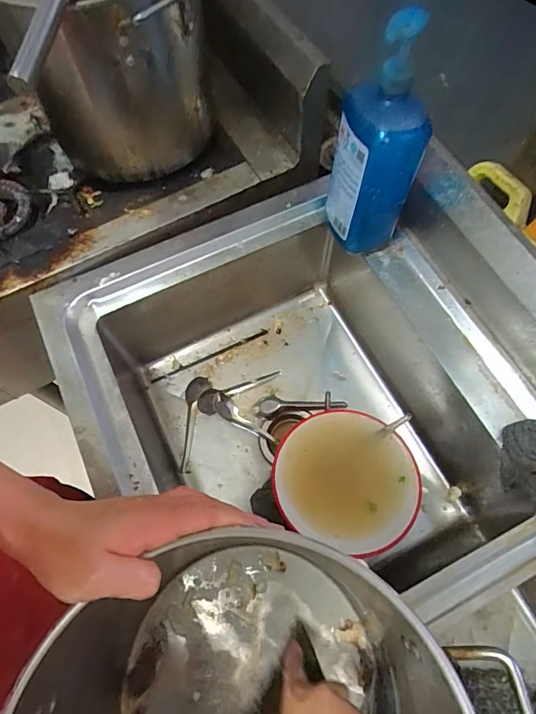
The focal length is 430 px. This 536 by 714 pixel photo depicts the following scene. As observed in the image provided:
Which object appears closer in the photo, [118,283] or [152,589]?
[152,589]

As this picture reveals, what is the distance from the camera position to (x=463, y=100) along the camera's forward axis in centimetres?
77.9

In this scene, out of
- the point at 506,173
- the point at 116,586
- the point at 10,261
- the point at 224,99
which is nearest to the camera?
the point at 116,586

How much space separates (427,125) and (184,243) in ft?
1.201

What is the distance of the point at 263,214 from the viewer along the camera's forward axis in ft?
2.237

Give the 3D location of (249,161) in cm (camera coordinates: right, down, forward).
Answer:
(-2.9, -31.3, 69.0)

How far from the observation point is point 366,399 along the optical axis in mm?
776

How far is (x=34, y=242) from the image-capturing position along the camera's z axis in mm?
652

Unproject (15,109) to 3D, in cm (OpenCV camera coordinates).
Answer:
(-43.8, -42.8, 74.5)

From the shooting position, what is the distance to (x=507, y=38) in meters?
0.641

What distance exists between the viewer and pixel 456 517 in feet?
2.206

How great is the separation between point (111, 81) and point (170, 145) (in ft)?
0.355

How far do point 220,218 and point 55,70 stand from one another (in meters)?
0.274

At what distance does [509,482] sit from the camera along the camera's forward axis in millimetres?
528

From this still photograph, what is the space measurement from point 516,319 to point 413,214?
0.676 feet

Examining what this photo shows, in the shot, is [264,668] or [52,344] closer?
[264,668]

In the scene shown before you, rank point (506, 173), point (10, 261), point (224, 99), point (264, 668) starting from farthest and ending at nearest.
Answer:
point (224, 99), point (10, 261), point (506, 173), point (264, 668)

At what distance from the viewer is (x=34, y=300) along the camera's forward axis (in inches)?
24.10

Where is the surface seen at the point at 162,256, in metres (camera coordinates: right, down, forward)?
(-0.163, -0.155, 0.660)

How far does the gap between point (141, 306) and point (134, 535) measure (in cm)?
44.9

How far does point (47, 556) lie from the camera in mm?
250

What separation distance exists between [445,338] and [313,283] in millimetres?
312

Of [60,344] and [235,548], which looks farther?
[60,344]
